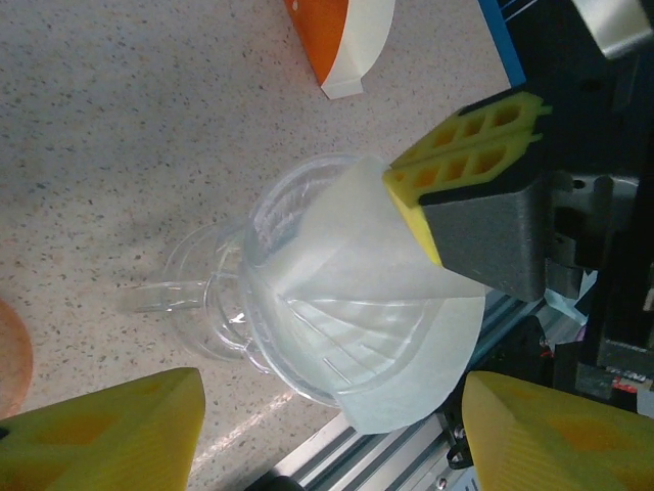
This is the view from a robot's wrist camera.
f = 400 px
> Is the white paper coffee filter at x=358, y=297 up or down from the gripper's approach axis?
down
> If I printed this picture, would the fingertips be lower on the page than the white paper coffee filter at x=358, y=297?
yes
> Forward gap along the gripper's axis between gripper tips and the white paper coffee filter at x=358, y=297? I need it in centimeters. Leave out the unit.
8
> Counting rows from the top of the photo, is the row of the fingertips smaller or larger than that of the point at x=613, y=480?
smaller
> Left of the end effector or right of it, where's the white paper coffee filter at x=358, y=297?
right
